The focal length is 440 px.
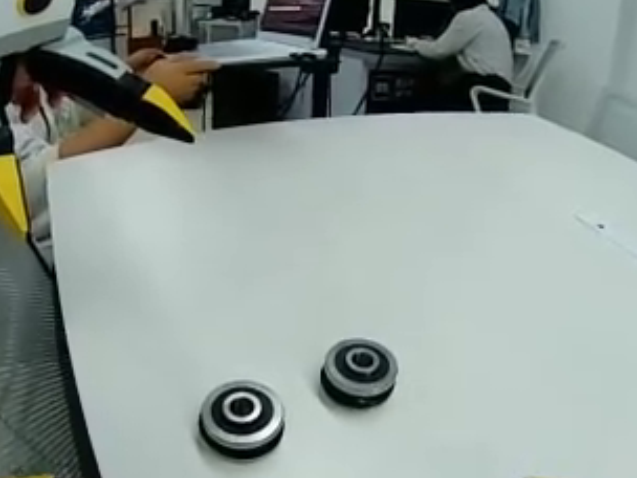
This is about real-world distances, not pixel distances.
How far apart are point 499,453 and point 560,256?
27.4 cm

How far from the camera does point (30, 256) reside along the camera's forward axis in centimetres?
30.7

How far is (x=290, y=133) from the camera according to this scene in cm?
68.3

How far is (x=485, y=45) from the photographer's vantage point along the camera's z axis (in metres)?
1.853

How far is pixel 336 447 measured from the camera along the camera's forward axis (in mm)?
208

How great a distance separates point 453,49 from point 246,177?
5.764ft

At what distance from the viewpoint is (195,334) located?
0.274 metres

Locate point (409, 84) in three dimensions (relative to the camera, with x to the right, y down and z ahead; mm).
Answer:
(472, -785, 2134)

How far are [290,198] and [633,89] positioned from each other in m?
1.992

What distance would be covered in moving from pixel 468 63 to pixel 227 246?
1.904 metres

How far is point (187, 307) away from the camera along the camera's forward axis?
29.8 cm

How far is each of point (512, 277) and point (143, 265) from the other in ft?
1.039

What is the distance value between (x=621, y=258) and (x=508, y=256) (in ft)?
0.568

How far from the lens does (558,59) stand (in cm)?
188.8

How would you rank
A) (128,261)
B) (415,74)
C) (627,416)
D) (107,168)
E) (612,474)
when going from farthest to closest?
(415,74), (107,168), (128,261), (627,416), (612,474)

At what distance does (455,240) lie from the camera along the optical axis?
419 mm

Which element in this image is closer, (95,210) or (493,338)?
(493,338)

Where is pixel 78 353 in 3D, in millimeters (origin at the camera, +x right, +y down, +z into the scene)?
(-151, 71, 244)

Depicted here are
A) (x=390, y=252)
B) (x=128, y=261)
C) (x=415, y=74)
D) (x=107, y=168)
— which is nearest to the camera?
(x=128, y=261)

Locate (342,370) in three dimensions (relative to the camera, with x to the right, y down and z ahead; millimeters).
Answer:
(14, 71, 235)

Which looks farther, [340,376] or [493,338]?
[493,338]

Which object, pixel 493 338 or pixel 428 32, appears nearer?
pixel 493 338

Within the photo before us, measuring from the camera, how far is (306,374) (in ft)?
0.831
